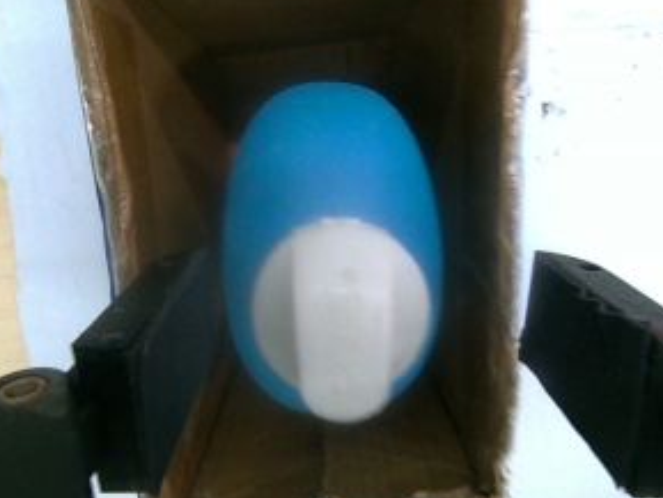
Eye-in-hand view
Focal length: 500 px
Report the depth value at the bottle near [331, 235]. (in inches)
approximately 2.9 inches
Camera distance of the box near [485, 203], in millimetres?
approximately 127 millimetres
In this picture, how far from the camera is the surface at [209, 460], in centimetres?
approximately 14.4 centimetres
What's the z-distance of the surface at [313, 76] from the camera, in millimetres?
approximately 268 millimetres
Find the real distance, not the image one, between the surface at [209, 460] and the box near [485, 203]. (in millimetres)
approximately 106 millimetres
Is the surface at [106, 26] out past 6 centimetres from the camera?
yes
